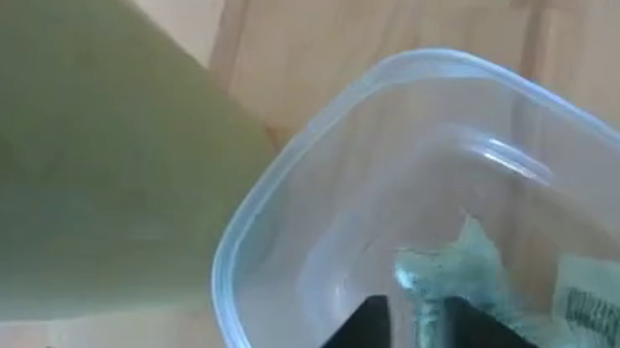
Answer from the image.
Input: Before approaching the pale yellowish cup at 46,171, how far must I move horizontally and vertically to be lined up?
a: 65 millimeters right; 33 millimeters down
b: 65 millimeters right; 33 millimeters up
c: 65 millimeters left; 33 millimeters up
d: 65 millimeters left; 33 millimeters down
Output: c
